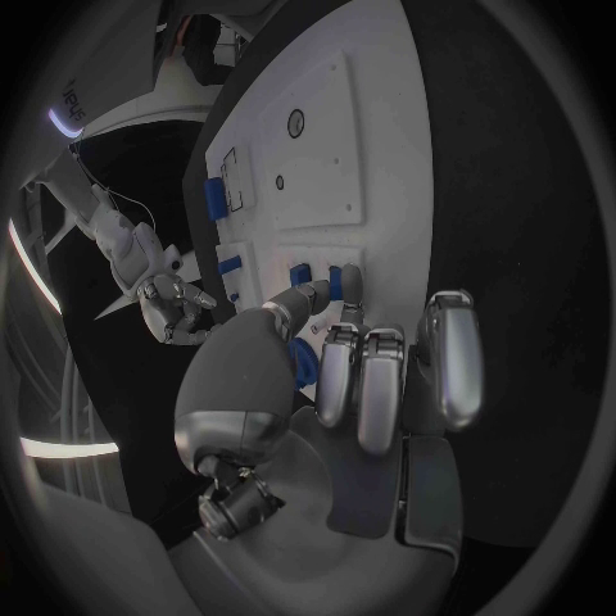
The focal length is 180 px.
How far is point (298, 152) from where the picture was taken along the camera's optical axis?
0.129 meters

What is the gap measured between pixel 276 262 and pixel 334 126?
0.133 metres

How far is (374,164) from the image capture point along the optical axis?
10.2cm

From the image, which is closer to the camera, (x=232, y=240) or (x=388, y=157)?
(x=388, y=157)

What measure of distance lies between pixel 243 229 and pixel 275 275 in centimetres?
8.9

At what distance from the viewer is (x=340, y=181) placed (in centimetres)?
11.5

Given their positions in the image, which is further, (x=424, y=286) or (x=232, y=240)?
(x=232, y=240)

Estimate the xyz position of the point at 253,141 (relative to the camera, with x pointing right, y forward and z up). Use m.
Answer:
(-0.071, 0.170, 0.165)

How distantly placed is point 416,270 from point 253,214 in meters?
0.205

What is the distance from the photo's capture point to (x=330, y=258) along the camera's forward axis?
0.479 feet

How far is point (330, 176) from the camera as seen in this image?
0.119 m

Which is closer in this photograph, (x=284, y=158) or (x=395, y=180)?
(x=395, y=180)

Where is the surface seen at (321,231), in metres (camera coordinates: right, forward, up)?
(0.010, 0.153, 0.056)

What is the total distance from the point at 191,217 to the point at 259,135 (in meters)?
0.490

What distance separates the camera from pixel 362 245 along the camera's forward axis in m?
0.131

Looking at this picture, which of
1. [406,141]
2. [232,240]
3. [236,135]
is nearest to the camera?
[406,141]

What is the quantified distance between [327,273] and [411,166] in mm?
97

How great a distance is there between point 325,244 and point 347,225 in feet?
0.091

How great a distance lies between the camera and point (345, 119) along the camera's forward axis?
0.308 feet

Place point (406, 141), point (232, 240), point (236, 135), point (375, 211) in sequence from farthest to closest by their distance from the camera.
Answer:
point (232, 240), point (236, 135), point (375, 211), point (406, 141)

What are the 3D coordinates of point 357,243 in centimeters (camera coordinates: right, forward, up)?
(3.8, 13.3, 4.2)

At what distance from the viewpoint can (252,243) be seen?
0.240m

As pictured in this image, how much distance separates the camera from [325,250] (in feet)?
0.481
